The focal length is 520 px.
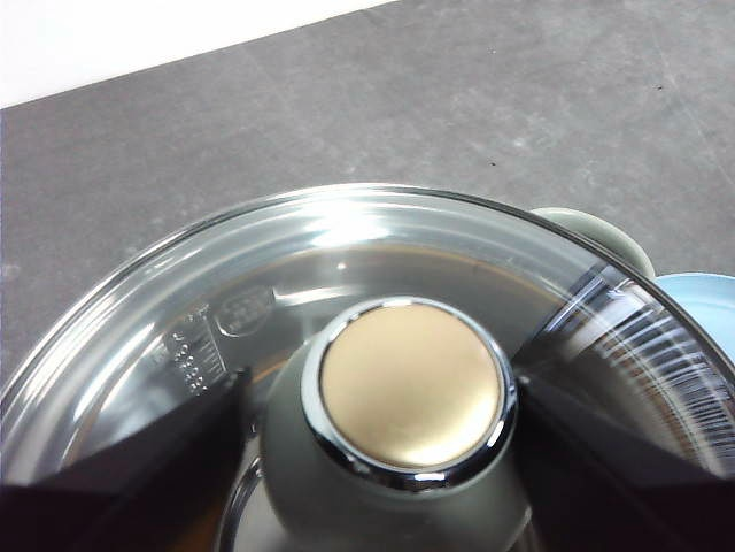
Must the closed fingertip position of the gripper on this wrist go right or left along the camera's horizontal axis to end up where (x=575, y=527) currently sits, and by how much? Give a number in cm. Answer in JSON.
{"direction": "right", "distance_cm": 3.6}

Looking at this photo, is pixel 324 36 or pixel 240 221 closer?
pixel 240 221

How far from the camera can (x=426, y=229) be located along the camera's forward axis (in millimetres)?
210

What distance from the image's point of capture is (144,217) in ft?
1.28

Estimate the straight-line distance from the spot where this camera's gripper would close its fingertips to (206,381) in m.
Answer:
0.09

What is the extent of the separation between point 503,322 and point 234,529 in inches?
4.65

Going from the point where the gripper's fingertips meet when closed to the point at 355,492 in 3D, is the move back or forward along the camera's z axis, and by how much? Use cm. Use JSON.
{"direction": "back", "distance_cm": 2.3}

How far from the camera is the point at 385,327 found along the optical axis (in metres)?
0.12

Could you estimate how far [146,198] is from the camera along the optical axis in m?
0.40

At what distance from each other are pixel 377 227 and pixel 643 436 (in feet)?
0.40

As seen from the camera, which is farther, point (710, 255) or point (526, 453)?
point (710, 255)

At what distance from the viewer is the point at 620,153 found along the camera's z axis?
1.494 ft

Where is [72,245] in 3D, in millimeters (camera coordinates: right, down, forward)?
(-216, -22, 374)

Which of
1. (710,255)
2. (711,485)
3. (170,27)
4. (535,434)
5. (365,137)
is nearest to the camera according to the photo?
(711,485)

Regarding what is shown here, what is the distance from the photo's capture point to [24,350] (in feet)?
1.06

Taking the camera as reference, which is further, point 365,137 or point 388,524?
point 365,137

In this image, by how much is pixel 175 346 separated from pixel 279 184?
0.25 metres

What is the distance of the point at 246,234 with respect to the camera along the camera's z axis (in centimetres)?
20.5

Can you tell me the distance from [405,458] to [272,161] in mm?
367

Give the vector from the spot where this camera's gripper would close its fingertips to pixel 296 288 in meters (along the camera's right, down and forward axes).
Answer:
(-0.031, -0.022, 0.074)

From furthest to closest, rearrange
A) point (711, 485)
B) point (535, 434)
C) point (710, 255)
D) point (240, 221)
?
1. point (710, 255)
2. point (240, 221)
3. point (535, 434)
4. point (711, 485)

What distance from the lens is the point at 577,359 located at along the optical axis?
0.628 feet

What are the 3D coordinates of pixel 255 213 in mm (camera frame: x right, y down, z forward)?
(-48, -25, 208)

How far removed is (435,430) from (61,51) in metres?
0.52

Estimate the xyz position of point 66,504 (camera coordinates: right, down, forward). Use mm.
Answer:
(-38, 28, 64)

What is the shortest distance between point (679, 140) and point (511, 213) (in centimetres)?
34.9

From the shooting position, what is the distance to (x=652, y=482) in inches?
2.99
